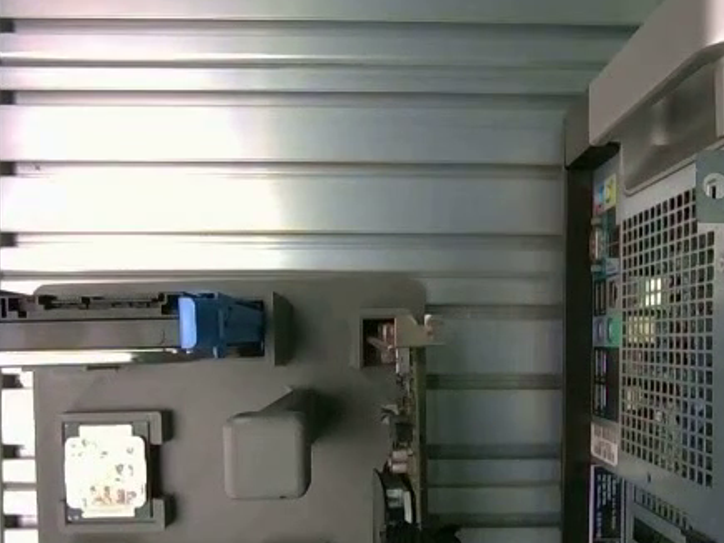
* **gripper opening for the square metal CPU socket located at (114, 495) (centimetres):** 4.8
* **the square metal CPU socket located at (114, 495) z-depth (centimetres):** 34.9
